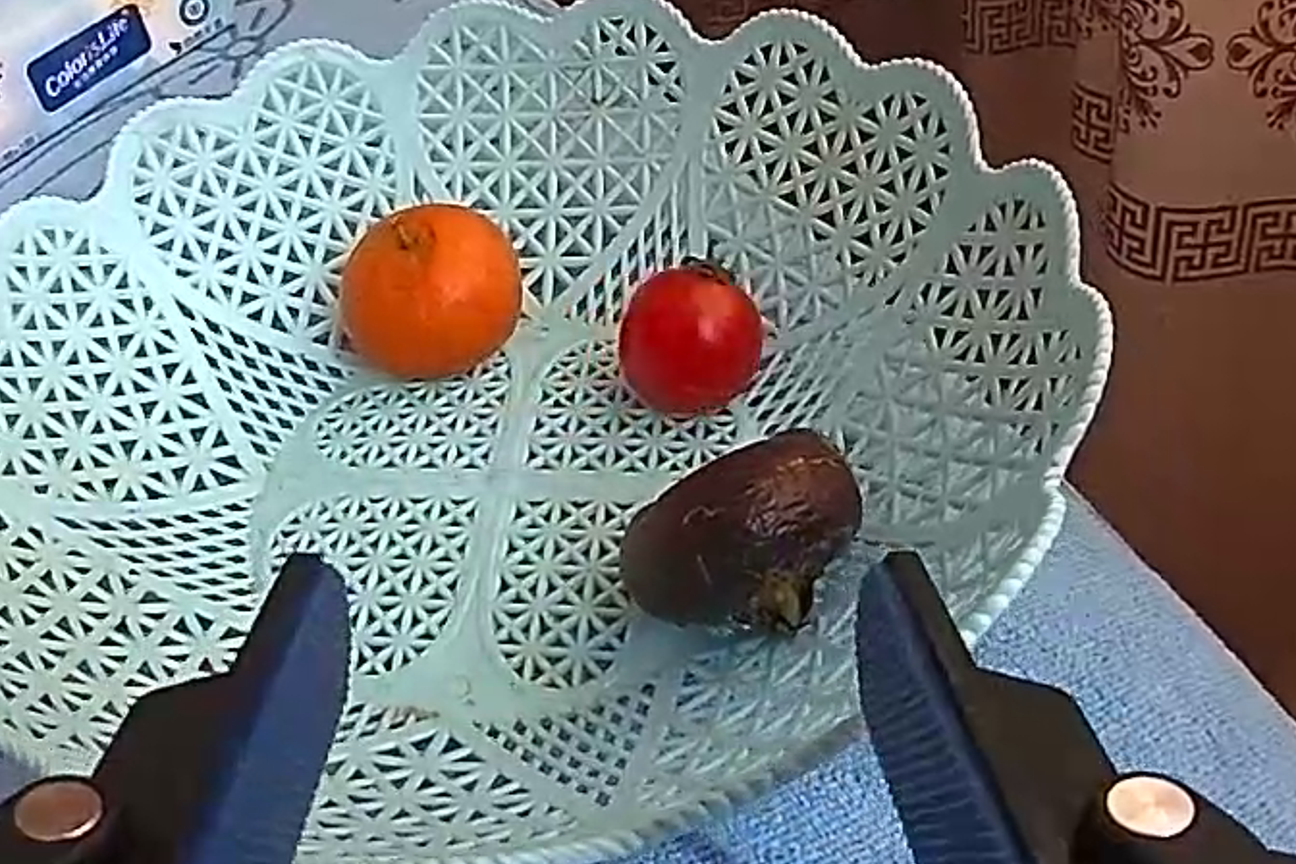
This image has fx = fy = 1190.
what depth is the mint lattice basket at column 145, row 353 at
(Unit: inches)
Its depth is about 9.8 in.

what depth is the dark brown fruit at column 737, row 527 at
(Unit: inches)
Its depth is about 6.9 in.

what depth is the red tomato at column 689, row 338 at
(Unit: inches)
Its depth is about 8.9 in.

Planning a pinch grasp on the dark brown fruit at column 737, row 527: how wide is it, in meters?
Probably around 0.041 m.

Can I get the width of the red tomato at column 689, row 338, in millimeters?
About 29 mm.

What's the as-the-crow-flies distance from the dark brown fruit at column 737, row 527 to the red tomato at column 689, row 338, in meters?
They're about 0.056 m apart.

